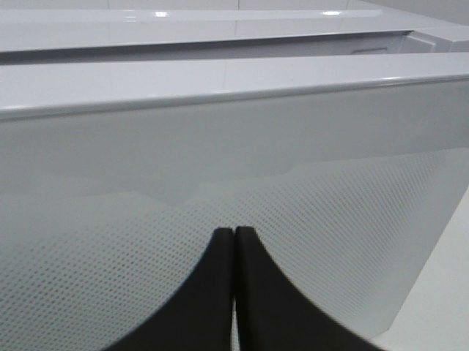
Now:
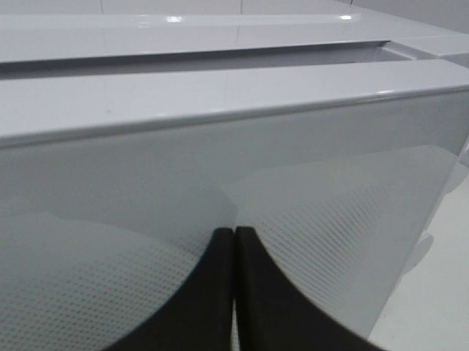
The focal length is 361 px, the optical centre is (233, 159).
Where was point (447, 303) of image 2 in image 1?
[448, 259]
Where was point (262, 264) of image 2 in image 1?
on the gripper
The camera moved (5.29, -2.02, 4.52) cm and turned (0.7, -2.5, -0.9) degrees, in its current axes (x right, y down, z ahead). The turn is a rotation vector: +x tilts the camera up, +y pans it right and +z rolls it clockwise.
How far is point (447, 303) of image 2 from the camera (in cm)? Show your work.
Same point in image 1: (448, 259)
Lens distortion: small
Corrected for the turn = (448, 259) rotated by (-0.7, 2.5, 0.9) degrees = (469, 270)
Parallax in y = 270 − 303 = -33 px
Pixels from centre = 270 − 159 = 111 px
Depth = (focal length × move down − pixels from centre × move ahead) ÷ parallax = (361 × (-2.02) − 111 × 4.52) ÷ (-33) = (-729.22 − 501.72) ÷ (-33) = -1230.94 ÷ (-33) = 37.3 cm
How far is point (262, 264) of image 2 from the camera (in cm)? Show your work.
Same point in image 1: it moves with the camera, so can't triangulate
Depth ≈ 9.2 cm
